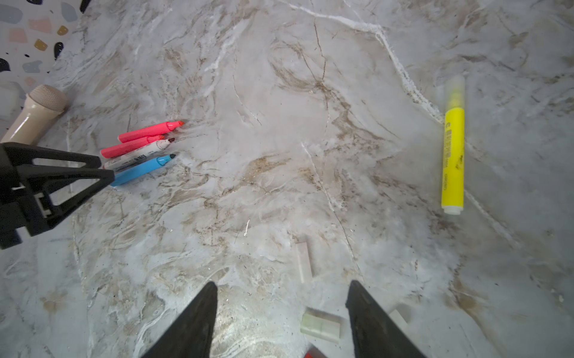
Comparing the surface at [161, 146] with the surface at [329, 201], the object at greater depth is the surface at [161, 146].
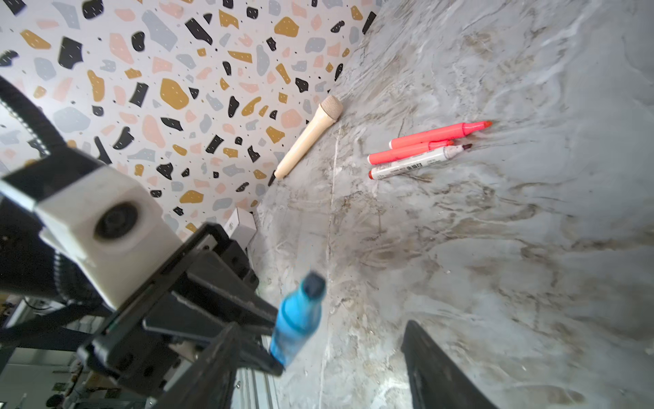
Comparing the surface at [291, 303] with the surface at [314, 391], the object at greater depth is the surface at [314, 391].
